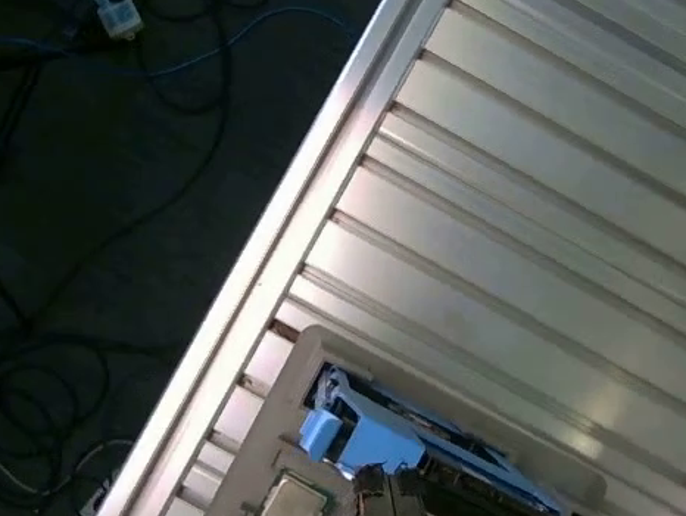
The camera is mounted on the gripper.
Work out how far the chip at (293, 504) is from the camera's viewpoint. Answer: 339 millimetres from the camera.
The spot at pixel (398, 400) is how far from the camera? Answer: 337 millimetres.
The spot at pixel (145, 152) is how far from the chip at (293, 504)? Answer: 989 millimetres
